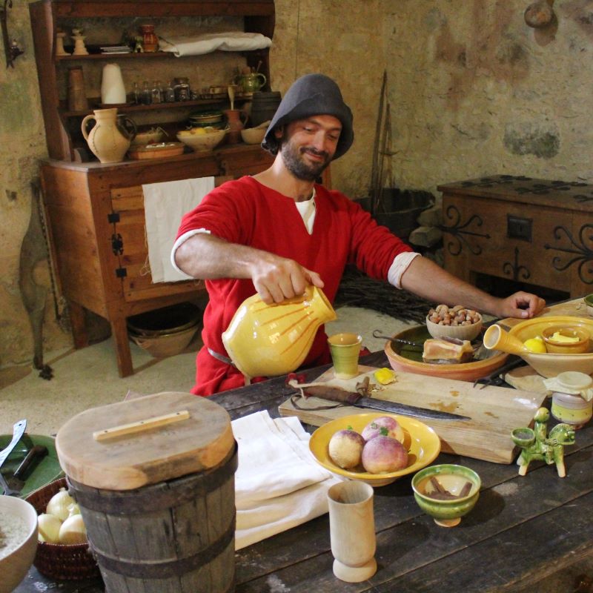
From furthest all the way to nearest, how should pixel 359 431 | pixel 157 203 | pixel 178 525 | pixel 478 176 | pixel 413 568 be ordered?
pixel 478 176
pixel 157 203
pixel 359 431
pixel 413 568
pixel 178 525

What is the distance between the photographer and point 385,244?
2354 mm

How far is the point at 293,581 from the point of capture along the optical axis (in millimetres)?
1130

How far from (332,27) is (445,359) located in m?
3.78

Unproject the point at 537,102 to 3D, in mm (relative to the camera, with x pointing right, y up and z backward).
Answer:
(1432, 1150, -4297)

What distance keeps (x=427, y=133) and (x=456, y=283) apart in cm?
309

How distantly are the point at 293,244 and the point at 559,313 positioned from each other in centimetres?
81

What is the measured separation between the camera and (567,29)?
4.03 m

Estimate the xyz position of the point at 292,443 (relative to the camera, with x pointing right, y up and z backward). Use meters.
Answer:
(-0.01, -0.31, -1.50)

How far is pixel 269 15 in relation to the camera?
444 centimetres

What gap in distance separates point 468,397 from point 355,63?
13.2 ft

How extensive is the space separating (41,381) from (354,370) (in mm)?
2660

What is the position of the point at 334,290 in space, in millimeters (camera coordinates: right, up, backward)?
(124, 20, -2344)

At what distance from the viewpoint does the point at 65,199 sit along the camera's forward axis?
3883mm

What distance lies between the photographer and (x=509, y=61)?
4391mm

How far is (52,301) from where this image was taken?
13.9ft

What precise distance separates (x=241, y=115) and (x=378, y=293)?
1439 mm

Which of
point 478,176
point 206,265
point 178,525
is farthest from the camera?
point 478,176

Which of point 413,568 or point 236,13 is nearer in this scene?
point 413,568

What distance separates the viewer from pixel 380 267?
2359 millimetres

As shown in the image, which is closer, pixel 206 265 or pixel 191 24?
pixel 206 265

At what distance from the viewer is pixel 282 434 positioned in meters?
1.54
